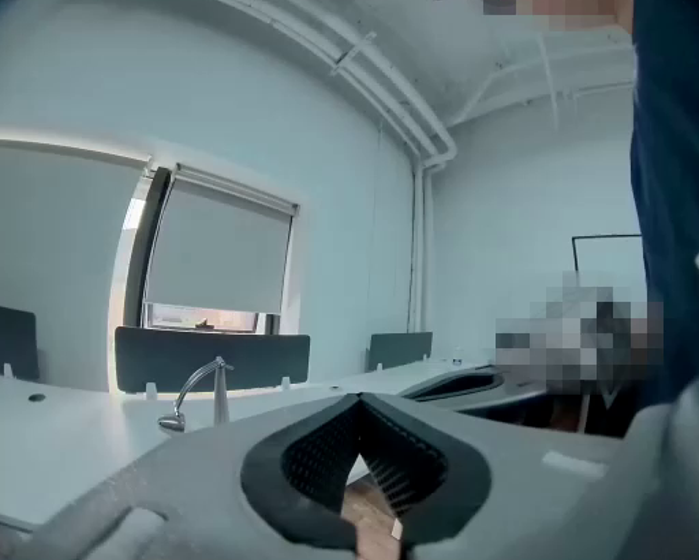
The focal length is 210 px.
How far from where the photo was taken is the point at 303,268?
1.10 meters

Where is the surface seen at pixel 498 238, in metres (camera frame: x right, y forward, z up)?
(1.308, 1.549, 0.388)

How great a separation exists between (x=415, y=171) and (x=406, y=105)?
66.6 centimetres

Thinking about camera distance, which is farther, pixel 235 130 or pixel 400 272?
pixel 400 272

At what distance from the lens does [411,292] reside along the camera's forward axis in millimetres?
1794

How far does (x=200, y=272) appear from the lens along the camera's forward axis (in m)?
0.92

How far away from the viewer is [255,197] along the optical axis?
3.630ft

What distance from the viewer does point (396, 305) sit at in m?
1.65

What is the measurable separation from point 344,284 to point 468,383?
1.17 m

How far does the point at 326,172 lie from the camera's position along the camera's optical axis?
1262 mm

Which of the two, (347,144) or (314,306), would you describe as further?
(347,144)

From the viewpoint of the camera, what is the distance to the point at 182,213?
2.831 ft

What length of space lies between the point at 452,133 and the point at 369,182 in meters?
1.49

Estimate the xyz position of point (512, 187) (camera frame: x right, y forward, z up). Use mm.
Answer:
(1474, 1496, 878)

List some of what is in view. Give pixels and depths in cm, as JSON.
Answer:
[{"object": "lamp", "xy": [220, 395], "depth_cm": 41.7}]

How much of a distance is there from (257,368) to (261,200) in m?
0.91

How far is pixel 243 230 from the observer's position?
3.540ft

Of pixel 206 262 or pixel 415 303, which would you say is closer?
pixel 206 262
